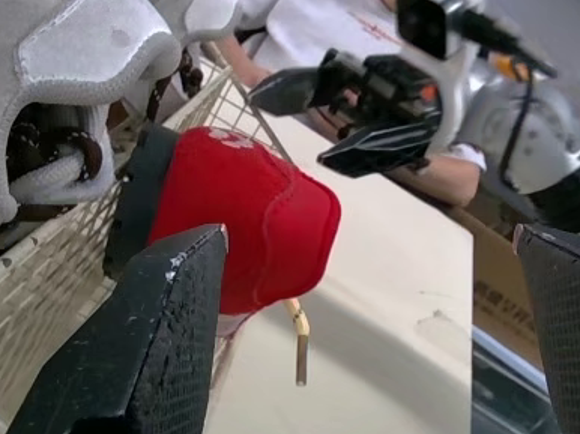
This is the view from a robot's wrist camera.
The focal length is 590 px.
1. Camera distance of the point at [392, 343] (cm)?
47.6 centimeters
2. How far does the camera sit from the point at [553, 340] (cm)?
8.7 centimeters
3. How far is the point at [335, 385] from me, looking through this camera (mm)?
400 millimeters
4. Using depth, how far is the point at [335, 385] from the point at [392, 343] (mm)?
92 millimeters
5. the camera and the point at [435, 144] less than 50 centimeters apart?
yes
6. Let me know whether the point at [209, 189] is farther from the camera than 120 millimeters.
yes
